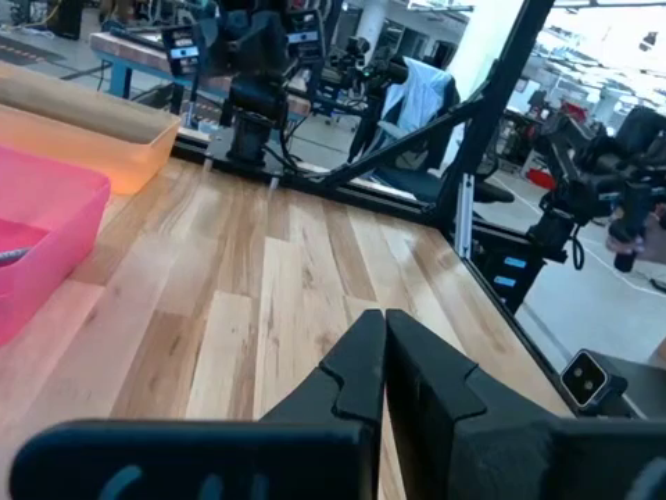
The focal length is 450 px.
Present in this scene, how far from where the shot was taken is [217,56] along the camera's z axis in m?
0.562

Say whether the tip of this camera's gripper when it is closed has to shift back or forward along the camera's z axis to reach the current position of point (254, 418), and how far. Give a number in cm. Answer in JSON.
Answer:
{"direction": "forward", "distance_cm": 20.3}

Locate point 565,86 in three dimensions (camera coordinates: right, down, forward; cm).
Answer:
(236.8, -166.0, 447.2)

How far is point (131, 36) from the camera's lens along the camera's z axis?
1752 millimetres

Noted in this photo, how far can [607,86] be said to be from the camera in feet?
14.110

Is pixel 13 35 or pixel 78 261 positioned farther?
pixel 13 35

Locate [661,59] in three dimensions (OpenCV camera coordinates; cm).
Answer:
(306.2, -178.0, 404.9)

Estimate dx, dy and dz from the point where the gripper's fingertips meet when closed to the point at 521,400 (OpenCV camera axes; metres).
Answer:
(0.013, 0.002, -0.046)

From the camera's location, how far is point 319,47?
0.552 metres

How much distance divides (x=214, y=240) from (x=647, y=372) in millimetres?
2857

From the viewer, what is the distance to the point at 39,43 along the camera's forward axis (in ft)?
15.253

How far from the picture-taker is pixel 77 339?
12.83 inches

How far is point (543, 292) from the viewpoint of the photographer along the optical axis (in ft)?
10.243

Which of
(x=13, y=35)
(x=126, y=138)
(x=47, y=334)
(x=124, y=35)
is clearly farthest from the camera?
(x=13, y=35)

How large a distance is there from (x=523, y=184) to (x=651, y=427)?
209.84 inches

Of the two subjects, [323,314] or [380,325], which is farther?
[323,314]

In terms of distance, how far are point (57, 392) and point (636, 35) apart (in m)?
5.283

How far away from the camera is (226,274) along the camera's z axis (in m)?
0.465

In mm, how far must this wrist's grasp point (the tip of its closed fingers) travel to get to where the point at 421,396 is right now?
36

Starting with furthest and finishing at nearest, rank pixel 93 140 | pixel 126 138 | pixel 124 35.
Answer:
pixel 124 35 → pixel 126 138 → pixel 93 140

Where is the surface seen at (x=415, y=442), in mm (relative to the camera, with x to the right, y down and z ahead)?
(15, 34, 78)

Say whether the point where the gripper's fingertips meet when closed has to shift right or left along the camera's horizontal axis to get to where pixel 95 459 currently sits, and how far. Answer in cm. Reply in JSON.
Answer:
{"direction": "left", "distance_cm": 3.3}

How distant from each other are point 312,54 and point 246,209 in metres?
0.218

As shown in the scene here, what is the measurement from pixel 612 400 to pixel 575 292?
332.0cm

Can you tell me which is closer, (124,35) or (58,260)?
(58,260)

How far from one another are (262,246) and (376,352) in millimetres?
474

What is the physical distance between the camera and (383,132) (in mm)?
2254
